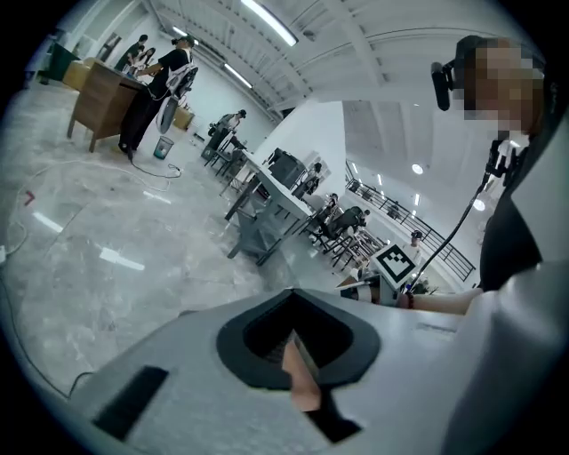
What's the distance from my viewpoint to the point at x=300, y=279?
3.8 ft.
Which is the more distant of the point at x=193, y=274 and the point at x=347, y=248?
The point at x=347, y=248 is further.
Based on this photo, what's the distance between the point at x=320, y=198 and the point at x=299, y=115?
6.4 ft or so.
Please report how much more distance separates the camera from the point at x=299, y=115 than from the point at x=256, y=263.
Just about 3.7 ft.
Is the gap between the camera and the point at x=320, y=198 smaller than 4 ft? Reply YES or NO.
NO
Next, the distance between the point at x=193, y=274 and the point at x=256, y=263.
They're about 2.3 ft apart.
Is the separation between the point at x=275, y=206 and the camera under 8 ft? Reply YES or NO.
YES
Distance between the point at x=300, y=279 and the point at x=347, y=248 please
Best guess: 5.2 ft.
